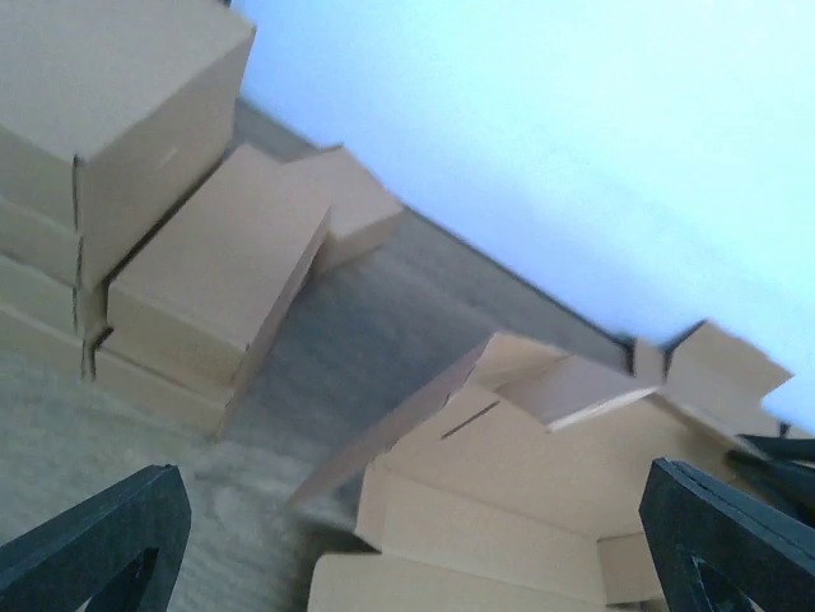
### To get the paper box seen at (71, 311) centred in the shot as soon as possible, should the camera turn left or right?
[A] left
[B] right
[A]

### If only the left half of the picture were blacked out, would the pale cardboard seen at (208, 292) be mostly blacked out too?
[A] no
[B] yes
[B]

